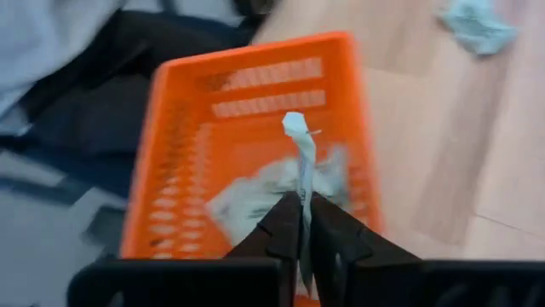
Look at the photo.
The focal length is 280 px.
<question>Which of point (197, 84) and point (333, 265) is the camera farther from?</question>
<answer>point (197, 84)</answer>
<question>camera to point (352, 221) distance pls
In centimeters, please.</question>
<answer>8.0 cm</answer>
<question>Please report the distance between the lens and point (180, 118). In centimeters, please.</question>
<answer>16.9 cm</answer>
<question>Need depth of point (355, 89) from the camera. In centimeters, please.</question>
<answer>12.9 cm</answer>
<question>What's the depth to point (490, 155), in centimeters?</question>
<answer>15.6 cm</answer>
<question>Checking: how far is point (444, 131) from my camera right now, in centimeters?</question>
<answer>16.7 cm</answer>
